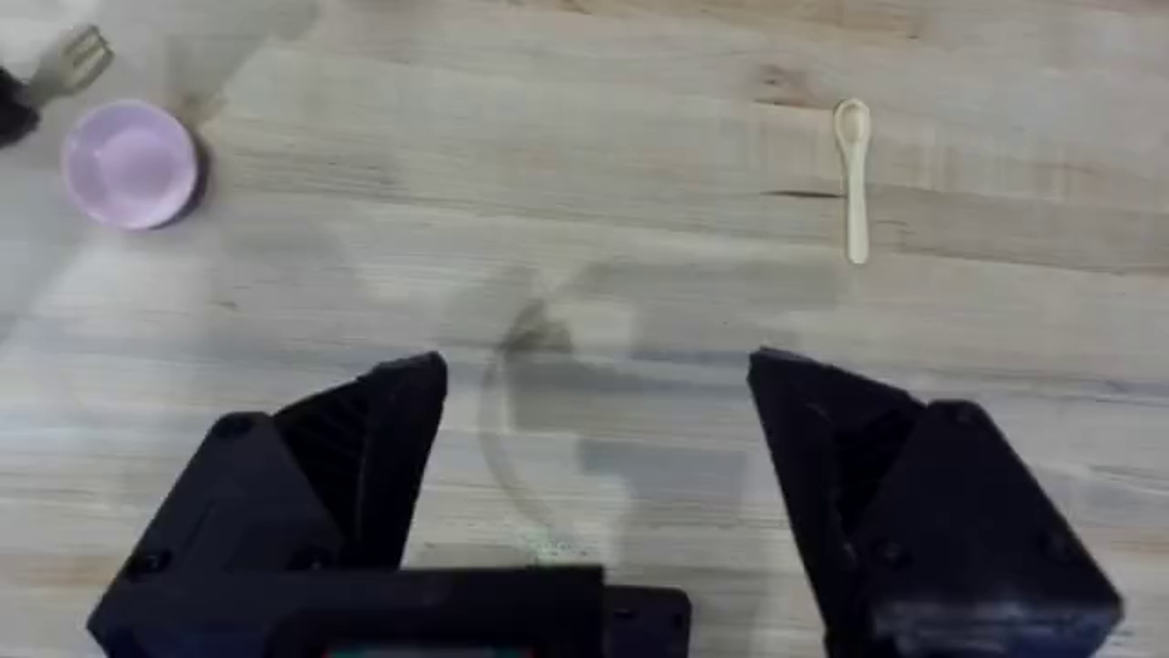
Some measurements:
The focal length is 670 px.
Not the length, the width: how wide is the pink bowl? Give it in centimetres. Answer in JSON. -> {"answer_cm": 8.0}
